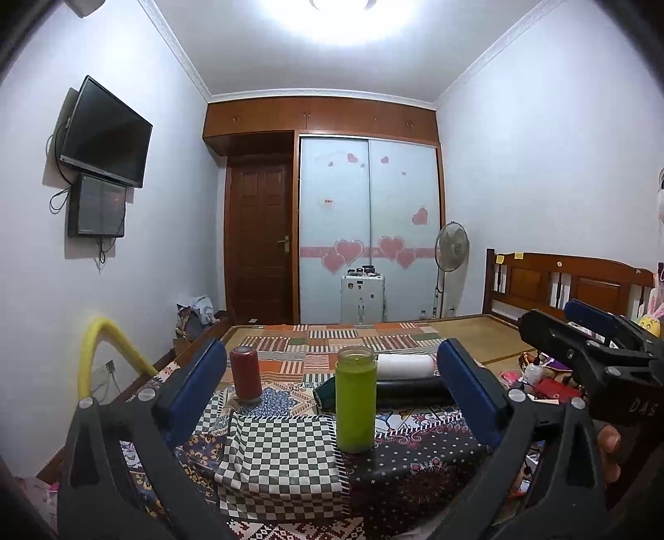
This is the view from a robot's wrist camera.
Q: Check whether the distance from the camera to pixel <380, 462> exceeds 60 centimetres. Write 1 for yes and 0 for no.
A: 0
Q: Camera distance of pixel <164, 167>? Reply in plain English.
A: From the lens, pixel <164, 167> is about 153.1 centimetres away.
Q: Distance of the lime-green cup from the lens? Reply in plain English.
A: The distance between the lens and the lime-green cup is 32.2 centimetres.
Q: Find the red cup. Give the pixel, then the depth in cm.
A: <246, 374>, 46.0 centimetres
